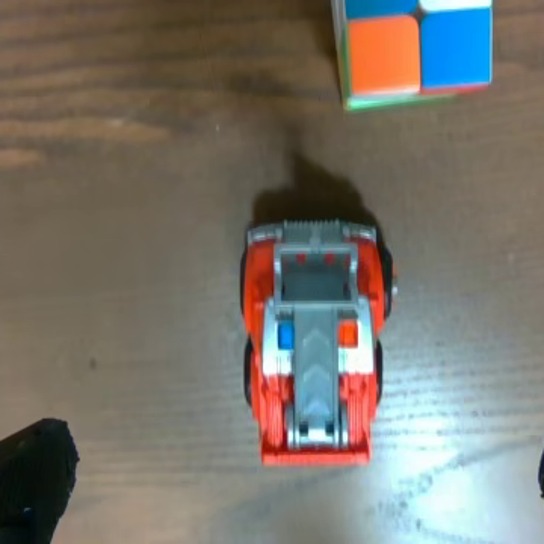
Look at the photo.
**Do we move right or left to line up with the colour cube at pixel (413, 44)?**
From what I can see, right.

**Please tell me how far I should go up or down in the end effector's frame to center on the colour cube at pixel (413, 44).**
Move 6.9 centimeters up.

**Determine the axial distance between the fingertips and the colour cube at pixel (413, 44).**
11.4 centimeters along the approach axis.

